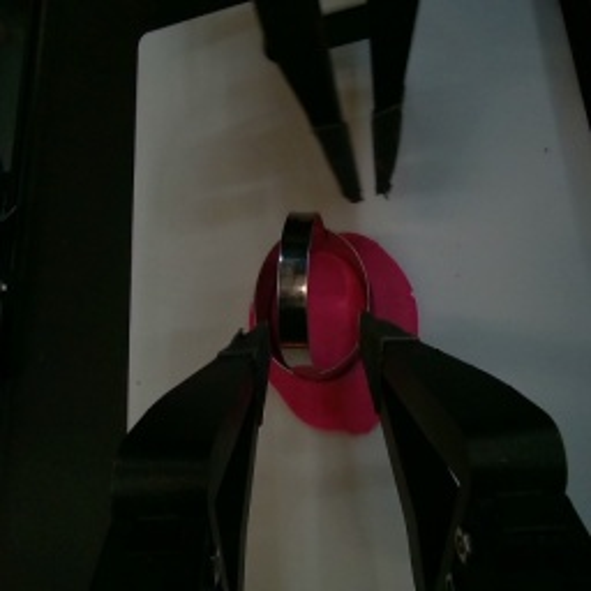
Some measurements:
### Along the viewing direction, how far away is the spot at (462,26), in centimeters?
22.0 cm

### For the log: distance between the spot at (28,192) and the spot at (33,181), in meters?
0.007 m

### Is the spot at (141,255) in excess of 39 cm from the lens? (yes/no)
no

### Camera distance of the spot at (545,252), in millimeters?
189 mm

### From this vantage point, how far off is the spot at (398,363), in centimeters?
10.4 cm

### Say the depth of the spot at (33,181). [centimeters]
26.8 cm

